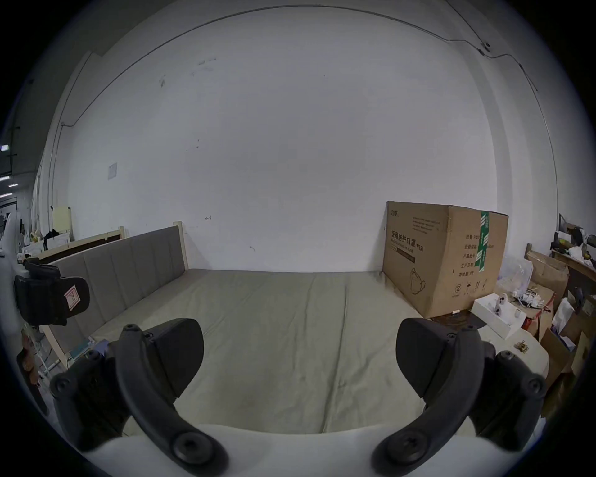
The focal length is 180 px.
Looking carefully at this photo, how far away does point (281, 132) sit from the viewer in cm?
102.4

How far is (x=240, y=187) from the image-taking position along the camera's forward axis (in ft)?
3.65

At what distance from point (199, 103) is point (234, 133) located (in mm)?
481

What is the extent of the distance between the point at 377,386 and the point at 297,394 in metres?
0.22

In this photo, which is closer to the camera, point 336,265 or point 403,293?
point 403,293

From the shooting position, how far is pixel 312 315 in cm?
71.4

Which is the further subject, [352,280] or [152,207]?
[152,207]

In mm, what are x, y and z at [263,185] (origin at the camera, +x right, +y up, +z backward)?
(-224, 346, -1104)

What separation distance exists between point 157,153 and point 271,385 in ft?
5.69

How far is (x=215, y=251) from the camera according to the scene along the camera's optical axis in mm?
1212

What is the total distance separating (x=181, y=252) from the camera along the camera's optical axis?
1.16 m

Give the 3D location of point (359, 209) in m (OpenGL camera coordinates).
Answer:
(0.404, 0.196, -1.108)

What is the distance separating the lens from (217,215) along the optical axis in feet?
3.79

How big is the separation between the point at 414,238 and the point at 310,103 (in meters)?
1.06

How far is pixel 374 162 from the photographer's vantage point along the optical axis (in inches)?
40.75

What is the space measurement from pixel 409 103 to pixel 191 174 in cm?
173.4

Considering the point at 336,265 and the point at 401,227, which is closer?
the point at 401,227

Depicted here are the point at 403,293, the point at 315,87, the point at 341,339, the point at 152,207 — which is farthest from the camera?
the point at 152,207

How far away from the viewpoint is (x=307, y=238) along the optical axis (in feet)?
3.81

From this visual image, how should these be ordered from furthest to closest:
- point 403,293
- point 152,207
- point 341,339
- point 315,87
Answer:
1. point 152,207
2. point 315,87
3. point 403,293
4. point 341,339

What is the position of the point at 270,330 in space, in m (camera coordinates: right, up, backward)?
(-0.106, -0.351, -0.612)

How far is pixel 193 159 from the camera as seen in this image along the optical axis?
1079mm

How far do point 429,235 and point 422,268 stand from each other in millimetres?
157
